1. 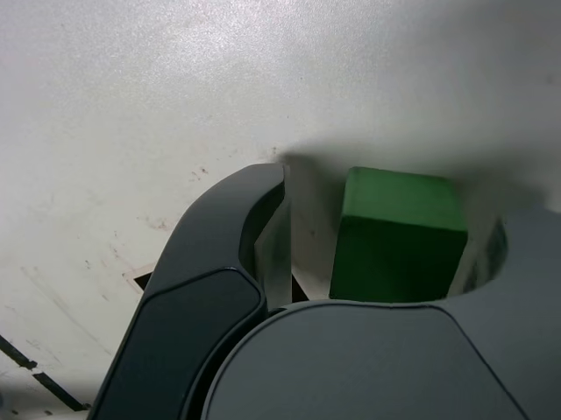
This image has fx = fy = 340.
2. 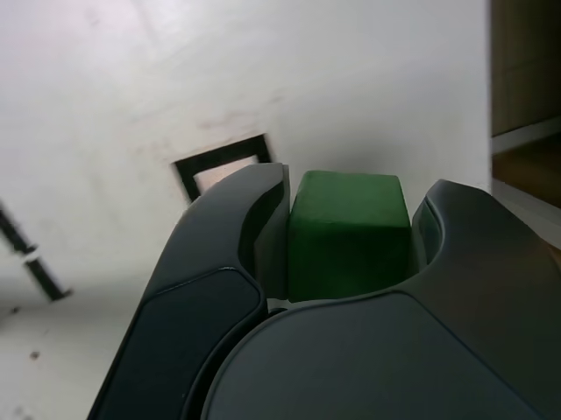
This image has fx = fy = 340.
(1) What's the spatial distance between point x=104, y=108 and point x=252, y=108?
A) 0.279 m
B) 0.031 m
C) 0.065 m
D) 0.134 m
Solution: D
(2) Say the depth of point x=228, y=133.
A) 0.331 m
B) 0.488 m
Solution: A
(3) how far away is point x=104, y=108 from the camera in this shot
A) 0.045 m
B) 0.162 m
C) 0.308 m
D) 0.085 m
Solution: C
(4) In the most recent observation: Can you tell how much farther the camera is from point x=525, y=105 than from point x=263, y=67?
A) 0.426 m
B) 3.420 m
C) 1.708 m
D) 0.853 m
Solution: D
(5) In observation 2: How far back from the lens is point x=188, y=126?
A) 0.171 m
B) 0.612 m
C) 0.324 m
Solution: C
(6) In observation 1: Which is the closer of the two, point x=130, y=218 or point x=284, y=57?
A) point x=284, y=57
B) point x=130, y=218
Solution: A
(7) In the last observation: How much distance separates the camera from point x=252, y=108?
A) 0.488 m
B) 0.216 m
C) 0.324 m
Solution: C
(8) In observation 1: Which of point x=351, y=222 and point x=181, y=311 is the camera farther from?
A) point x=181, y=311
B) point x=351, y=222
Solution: B
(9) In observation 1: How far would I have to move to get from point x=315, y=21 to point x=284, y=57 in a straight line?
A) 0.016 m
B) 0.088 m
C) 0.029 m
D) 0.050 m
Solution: A
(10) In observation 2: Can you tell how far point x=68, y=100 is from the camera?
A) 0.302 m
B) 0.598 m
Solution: A
